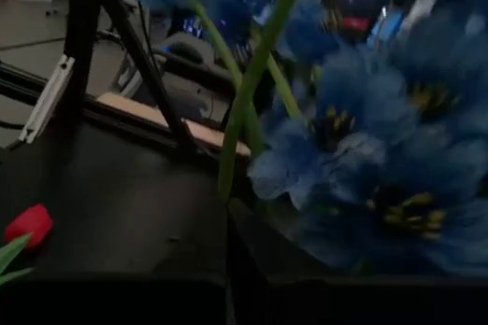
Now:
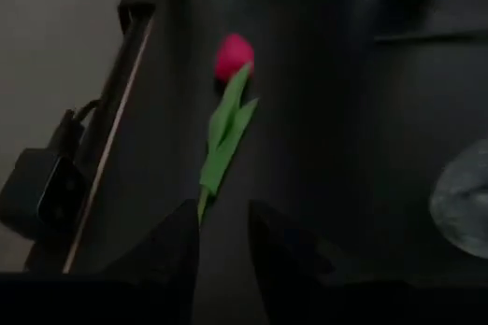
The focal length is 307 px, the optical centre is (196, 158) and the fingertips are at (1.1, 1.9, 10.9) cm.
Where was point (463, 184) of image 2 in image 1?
out of view
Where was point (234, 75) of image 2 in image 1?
[12, 240]
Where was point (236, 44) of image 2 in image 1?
[33, 214]
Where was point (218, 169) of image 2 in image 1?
out of view
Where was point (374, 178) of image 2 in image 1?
out of view
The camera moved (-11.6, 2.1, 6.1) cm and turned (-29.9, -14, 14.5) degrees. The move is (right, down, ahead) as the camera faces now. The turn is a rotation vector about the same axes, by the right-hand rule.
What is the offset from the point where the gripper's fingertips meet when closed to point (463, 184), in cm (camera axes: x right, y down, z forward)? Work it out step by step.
In image 1: out of view, so can't triangulate
Depth by eye ≈ 17.2 cm
Right of the camera = (x − centre x) × depth ÷ focal length = (463 − 196) × 17.2 ÷ 307 = 15.0 cm
Down from the camera = (y − centre y) × depth ÷ focal length = (184 − 158) × 17.2 ÷ 307 = 1.5 cm
From the fingertips = (right, down, depth) − fingertips = (15.0, 1.5, 17.2) − (1.1, 1.9, 10.9) = (13.9, -0.4, 6.3) cm
Would closing now pinch that exact spot? no
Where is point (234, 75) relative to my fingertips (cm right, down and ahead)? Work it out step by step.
In image 1: (12, 240)
Lens distortion: small
With the camera's turn undone = (12, 240) rotated by (29.9, 14, -14.5) degrees = (110, 107)
Parallax in x = 110 − 234 = -124 px
Pixels from centre = 110 − 196 = -86 px
Depth = (focal length × move right − pixels from centre × move ahead) ÷ parallax = (307 × (-11.6) − (-86) × 6.1) ÷ (-124) = (-3561.2 − (-524.6)) ÷ (-124) = -3036.6 ÷ (-124) = 24.5 cm
Right of the camera = (x − centre x) × depth ÷ focal length = (234 − 196) × 24.5 ÷ 307 = 3.0 cm
Down from the camera = (y − centre y) × depth ÷ focal length = (75 − 158) × 24.5 ÷ 307 = -6.6 cm
From the fingertips = (right, down, depth) − fingertips = (3.0, -6.6, 24.5) − (1.1, 1.9, 10.9) = (1.9, -8.5, 13.6) cm
Would closing now pinch that exact spot? no
